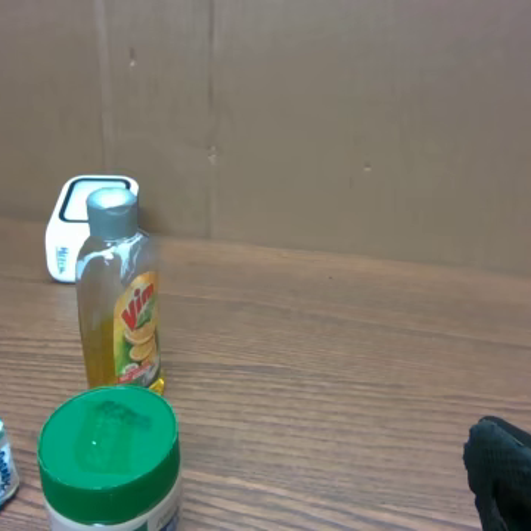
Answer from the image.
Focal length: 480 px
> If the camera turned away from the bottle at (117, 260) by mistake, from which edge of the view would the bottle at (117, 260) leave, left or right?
Left.
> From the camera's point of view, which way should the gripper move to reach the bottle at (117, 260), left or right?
Left.
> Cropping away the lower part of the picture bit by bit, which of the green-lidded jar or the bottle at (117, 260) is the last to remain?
The bottle.
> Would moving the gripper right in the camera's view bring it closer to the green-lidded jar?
No.
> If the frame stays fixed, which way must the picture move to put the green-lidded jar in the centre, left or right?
Right.
